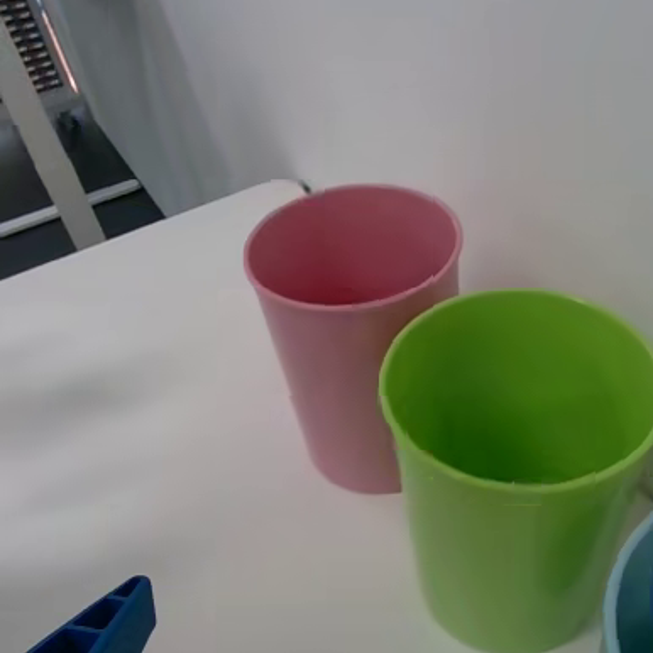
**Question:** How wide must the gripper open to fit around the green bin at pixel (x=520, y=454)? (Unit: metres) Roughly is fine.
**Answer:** 0.14 m

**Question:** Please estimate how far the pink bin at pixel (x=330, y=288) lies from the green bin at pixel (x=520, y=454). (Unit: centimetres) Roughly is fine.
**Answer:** 23 cm

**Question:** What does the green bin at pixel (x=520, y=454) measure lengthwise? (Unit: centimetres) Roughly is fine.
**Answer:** 25 cm

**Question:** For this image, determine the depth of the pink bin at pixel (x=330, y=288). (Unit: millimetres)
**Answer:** 620 mm

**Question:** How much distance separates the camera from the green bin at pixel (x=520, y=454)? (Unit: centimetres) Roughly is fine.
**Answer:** 55 cm

